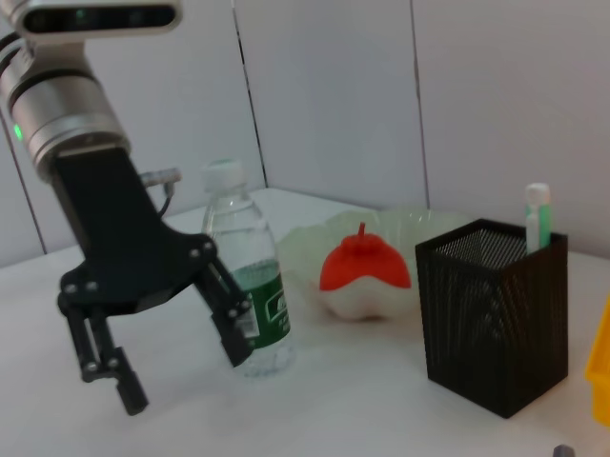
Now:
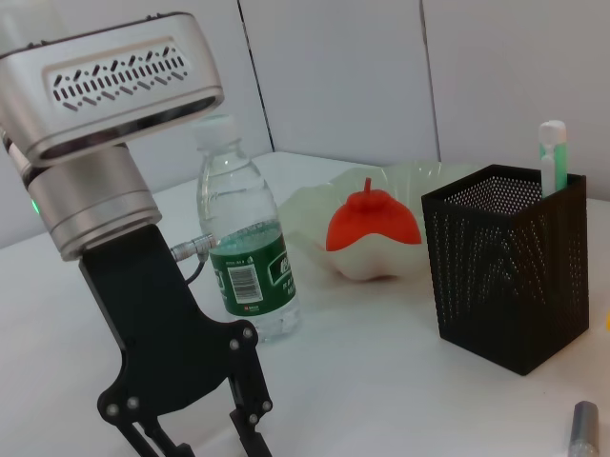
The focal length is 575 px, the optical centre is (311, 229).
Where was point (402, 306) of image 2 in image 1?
[392, 347]
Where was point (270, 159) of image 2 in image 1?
[265, 195]
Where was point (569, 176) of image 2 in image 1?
[552, 235]
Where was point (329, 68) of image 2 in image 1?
[327, 112]
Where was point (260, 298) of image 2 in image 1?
[257, 333]
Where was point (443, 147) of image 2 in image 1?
[433, 193]
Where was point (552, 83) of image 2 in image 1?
[538, 141]
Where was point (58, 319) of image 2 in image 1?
[54, 345]
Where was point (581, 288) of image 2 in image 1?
[561, 338]
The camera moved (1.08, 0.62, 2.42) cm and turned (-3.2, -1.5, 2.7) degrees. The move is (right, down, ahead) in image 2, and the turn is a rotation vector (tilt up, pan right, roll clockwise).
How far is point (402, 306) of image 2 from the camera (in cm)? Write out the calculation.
In image 1: (392, 347)
Lens distortion: small
Without the rotation = (392, 347) rotated by (3.2, 1.5, -2.7) degrees = (411, 310)
Parallax in x = 411 - 402 = 9 px, too small to triangulate
Depth by eye ≈ 46.9 cm
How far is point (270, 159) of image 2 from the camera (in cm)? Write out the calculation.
In image 1: (265, 195)
Lens distortion: small
Without the rotation = (265, 195) rotated by (3.2, 1.5, -2.7) degrees = (278, 165)
Parallax in x = 278 - 270 = 8 px, too small to triangulate
Depth by eye ≈ 101.1 cm
